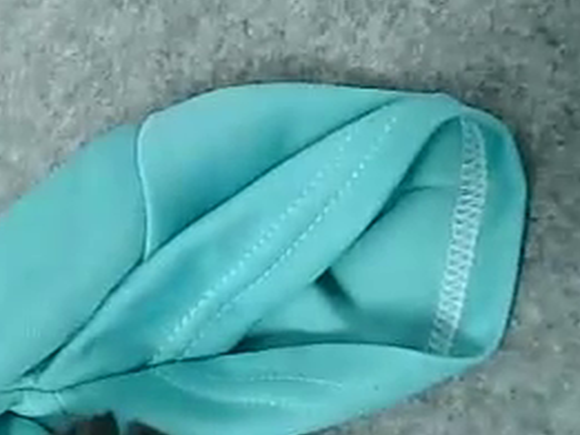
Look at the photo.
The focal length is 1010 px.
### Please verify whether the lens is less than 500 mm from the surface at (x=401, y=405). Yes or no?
yes

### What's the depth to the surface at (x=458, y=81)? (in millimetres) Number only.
225

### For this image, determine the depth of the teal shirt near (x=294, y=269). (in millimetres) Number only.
211

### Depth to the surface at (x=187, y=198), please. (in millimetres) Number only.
218

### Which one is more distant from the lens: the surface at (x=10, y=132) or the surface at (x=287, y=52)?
surface at (x=10, y=132)

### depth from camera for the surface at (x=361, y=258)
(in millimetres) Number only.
217

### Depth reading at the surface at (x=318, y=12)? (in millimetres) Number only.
243

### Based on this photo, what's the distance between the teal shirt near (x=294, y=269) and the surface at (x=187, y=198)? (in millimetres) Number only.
28

